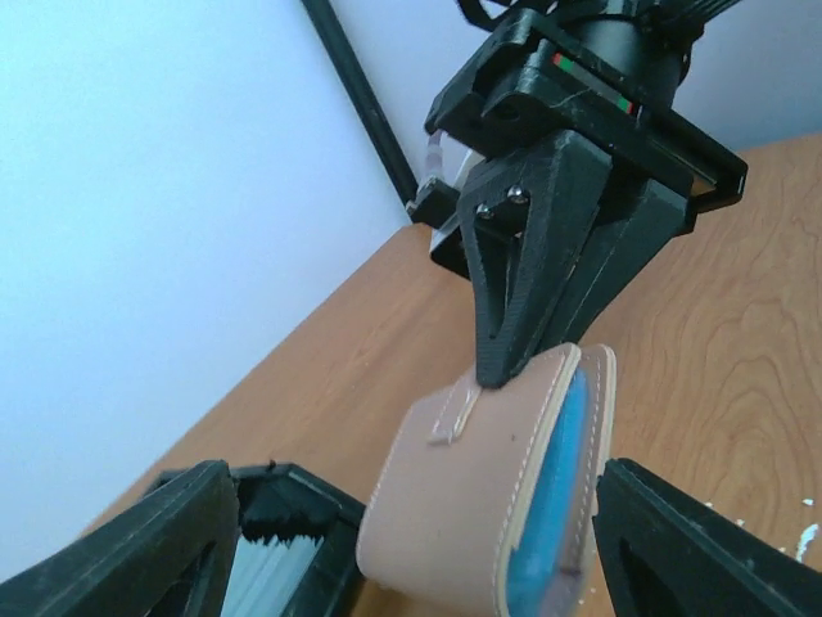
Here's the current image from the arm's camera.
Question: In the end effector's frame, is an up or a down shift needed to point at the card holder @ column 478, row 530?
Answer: Down.

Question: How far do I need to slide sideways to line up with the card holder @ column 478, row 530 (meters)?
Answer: 0.017 meters to the right.

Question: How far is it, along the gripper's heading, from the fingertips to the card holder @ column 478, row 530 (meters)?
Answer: 0.021 meters.

